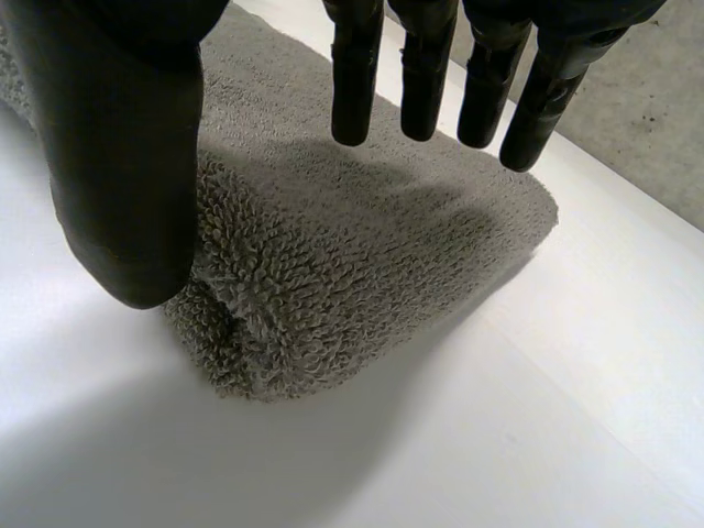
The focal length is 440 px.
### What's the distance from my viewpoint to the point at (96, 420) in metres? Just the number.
0.15

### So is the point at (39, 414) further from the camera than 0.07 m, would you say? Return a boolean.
true

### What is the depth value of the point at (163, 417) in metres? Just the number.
0.16

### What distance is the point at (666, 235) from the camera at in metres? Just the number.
0.46

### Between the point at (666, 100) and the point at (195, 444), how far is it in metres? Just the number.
0.68

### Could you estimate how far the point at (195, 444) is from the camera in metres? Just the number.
0.16

